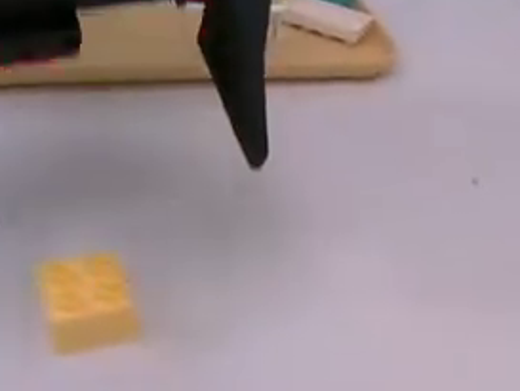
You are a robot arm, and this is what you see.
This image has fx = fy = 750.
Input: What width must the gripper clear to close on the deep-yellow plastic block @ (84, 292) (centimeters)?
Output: Probably around 3.2 cm.
